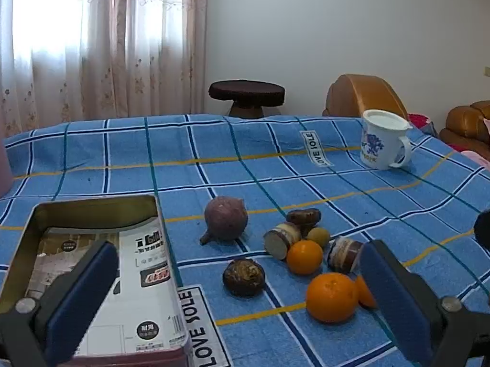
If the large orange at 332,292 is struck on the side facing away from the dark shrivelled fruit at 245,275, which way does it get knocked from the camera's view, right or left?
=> left
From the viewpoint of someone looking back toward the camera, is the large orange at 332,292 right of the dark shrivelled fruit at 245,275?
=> no
